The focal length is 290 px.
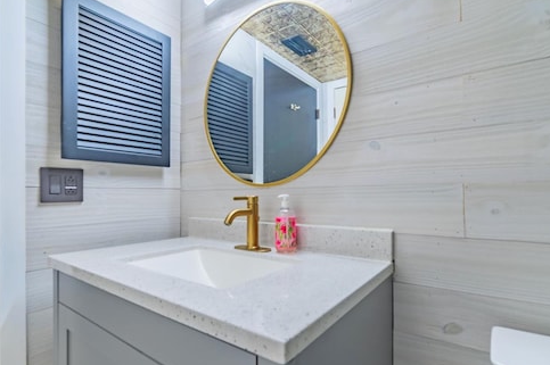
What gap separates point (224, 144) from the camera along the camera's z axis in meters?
1.19

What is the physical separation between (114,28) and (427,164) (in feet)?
3.78

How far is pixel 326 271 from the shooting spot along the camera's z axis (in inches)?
26.6

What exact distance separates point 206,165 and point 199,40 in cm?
55

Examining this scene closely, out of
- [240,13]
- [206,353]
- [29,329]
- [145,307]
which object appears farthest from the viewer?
[240,13]

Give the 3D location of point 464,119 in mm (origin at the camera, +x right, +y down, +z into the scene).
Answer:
(455, -148, 683)

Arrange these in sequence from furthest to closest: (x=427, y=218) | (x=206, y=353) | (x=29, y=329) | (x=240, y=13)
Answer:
1. (x=240, y=13)
2. (x=29, y=329)
3. (x=427, y=218)
4. (x=206, y=353)

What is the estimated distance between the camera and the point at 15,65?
3.05 feet

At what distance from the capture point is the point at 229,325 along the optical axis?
409mm

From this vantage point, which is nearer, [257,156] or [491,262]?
[491,262]

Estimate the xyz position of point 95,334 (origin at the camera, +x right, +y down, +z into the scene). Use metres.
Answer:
(-0.43, 0.37, 0.70)

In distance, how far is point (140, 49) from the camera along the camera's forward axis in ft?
3.91

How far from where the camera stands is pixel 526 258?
59cm

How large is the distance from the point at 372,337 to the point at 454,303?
0.74 ft

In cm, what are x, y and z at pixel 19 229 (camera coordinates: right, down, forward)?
(-76, 14, 90)

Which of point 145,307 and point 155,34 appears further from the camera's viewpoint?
point 155,34

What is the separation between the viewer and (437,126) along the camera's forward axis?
715mm

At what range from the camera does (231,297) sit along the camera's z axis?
0.51 m

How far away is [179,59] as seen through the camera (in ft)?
4.57

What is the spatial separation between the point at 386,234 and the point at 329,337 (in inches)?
15.1

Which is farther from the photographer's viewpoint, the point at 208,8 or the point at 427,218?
the point at 208,8

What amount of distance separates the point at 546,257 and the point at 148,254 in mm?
1033

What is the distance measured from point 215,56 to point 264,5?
283mm
